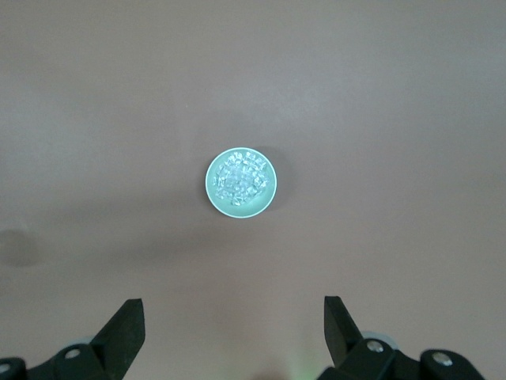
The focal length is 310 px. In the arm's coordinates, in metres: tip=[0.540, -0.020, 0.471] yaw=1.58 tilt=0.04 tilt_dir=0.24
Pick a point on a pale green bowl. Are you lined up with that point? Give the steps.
Pale green bowl: pixel (254, 207)
Going straight down, the gripper lands at: (245, 186)
Error right in the image: about 0.018 m
Error up in the image: about -0.041 m
Image right, in the arm's axes = (cos(yaw), sin(yaw)) = (cos(1.58), sin(1.58)) = (-0.009, 1.000)
Image up, in the arm's axes = (-sin(yaw), cos(yaw)) = (-1.000, -0.009)
Move = error right * image right + error up * image up = 0.018 * (-0.009, 1.000) + (-0.041) * (-1.000, -0.009) = (0.041, 0.018) m
Goal = tip + move = (0.540, -0.020) + (0.041, 0.018) = (0.581, -0.002) m
Distance to move = sqrt(0.041^2 + 0.018^2) = 0.045 m
Lined up (within 0.02 m)? 0.045 >= 0.02, so no
